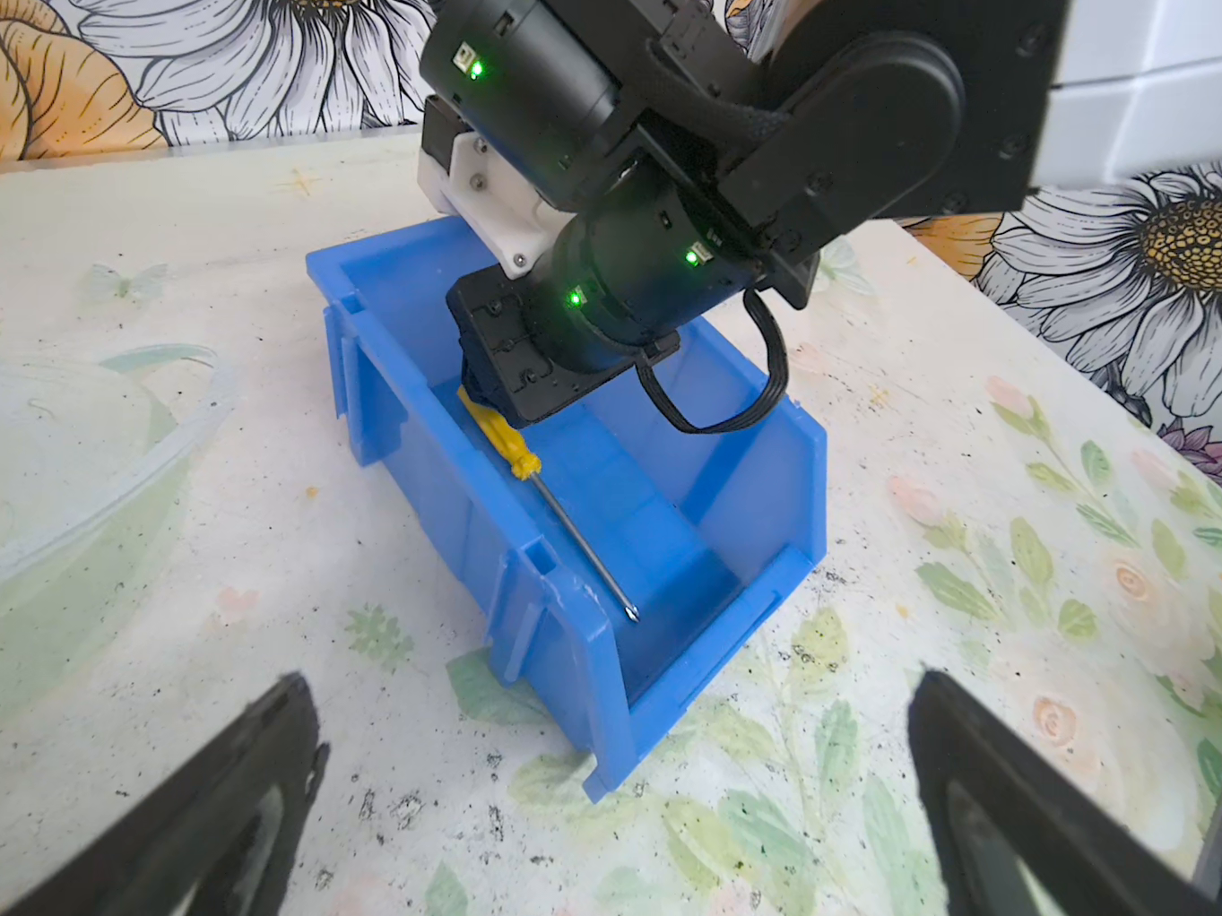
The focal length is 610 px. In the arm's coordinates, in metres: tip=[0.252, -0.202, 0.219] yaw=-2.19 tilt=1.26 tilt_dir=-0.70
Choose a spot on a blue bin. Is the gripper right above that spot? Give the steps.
Blue bin: pixel (695, 513)
Spot straight below the gripper: (487, 903)
Offset right in the image ≈ 0.097 m
Offset up in the image ≈ 0.170 m
Image right, in the arm's axes = (cos(yaw), sin(yaw)) = (cos(-2.19), sin(-2.19)) = (-0.580, -0.814)
Image up, in the arm's axes = (-sin(yaw), cos(yaw)) = (0.814, -0.580)
Move = offset right × image right + offset up × image up = 0.097 × (-0.580, -0.814) + 0.170 × (0.814, -0.580) = (0.082, -0.178) m
Target = tip + move = (0.252, -0.202) + (0.082, -0.178) = (0.334, -0.380) m
Length of the move = √(0.082² + (-0.178)²) = 0.196 m
Lined up (within 0.02 m)? 0.196 ≥ 0.02, so no
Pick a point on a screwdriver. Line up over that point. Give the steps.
Screwdriver: pixel (527, 468)
Spot straight below the gripper: (487, 903)
Offset right in the image ≈ -0.005 m, ignoring height (the point only appears right of the landing spot because of the viewpoint)
Offset up in the image ≈ 0.183 m
Image right, in the arm's axes = (cos(yaw), sin(yaw)) = (cos(-2.19), sin(-2.19)) = (-0.580, -0.814)
Image up, in the arm's axes = (-sin(yaw), cos(yaw)) = (0.814, -0.580)
Move = offset right × image right + offset up × image up = -0.005 × (-0.580, -0.814) + 0.183 × (0.814, -0.580) = (0.152, -0.102) m
Target = tip + move = (0.252, -0.202) + (0.152, -0.102) = (0.404, -0.304) m
Length of the move = √(0.152² + (-0.102)²) = 0.183 m
Already lined up (within 0.02 m)? 0.183 ≥ 0.02, so no
